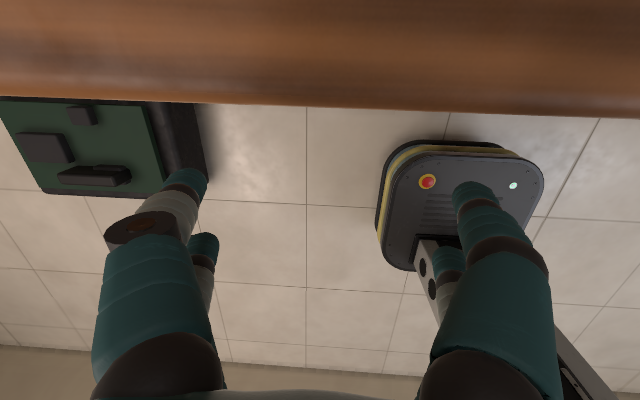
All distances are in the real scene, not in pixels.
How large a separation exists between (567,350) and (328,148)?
0.810m

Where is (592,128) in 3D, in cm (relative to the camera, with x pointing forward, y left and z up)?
(85.6, -94.2, 24.7)

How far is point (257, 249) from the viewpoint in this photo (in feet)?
3.924

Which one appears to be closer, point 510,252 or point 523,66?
point 510,252

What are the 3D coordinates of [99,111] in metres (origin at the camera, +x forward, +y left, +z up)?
(0.715, 0.637, 0.256)

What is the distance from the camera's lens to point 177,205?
0.281ft

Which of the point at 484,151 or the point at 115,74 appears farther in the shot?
the point at 484,151

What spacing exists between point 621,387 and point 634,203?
4.786 ft

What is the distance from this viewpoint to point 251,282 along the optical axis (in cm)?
130.4

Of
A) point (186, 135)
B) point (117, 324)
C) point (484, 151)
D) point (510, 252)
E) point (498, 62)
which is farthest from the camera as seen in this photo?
point (186, 135)

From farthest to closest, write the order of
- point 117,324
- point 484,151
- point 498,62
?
point 484,151 > point 498,62 > point 117,324

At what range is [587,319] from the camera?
4.239 feet

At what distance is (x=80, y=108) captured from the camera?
685 mm

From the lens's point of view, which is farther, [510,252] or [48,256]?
[48,256]

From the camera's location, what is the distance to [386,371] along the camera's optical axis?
162.1cm

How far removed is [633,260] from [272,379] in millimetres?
1976

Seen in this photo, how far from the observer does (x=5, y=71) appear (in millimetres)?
136

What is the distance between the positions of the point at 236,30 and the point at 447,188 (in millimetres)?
737

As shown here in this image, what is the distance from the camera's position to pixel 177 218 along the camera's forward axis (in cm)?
8.1

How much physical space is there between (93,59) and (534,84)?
228 millimetres

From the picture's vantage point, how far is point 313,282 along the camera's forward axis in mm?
1279

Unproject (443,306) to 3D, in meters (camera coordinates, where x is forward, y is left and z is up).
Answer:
(0.101, -0.050, -0.043)

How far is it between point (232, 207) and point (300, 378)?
4.114ft
